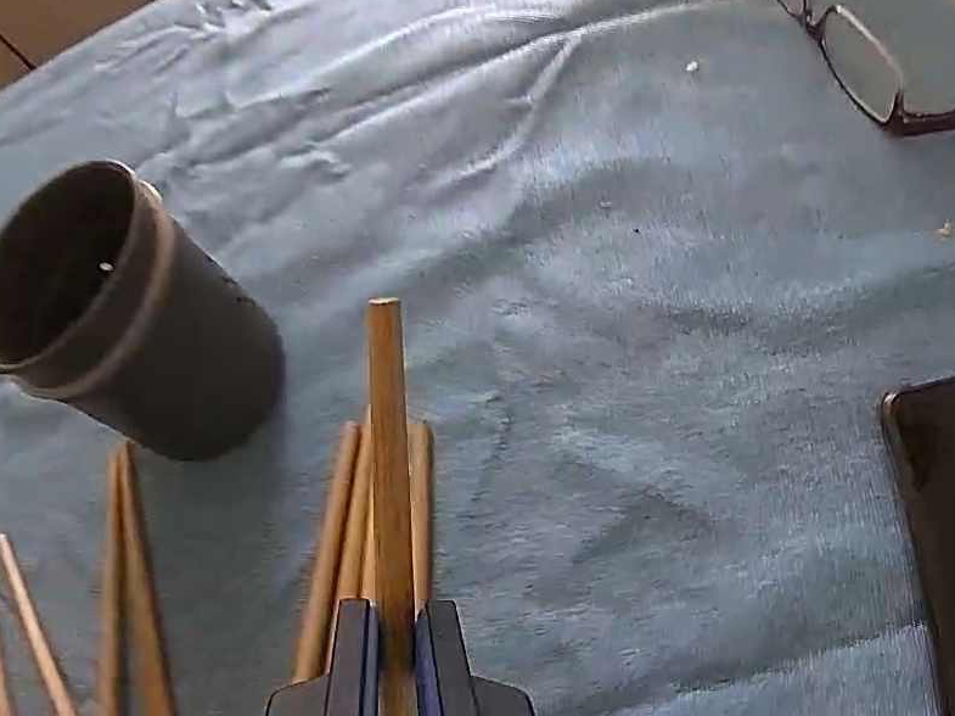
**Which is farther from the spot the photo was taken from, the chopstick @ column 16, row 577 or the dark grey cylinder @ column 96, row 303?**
the chopstick

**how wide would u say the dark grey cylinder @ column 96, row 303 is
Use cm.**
around 6.7 cm

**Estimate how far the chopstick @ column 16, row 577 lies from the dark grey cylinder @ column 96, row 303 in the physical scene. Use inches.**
around 6.8 in

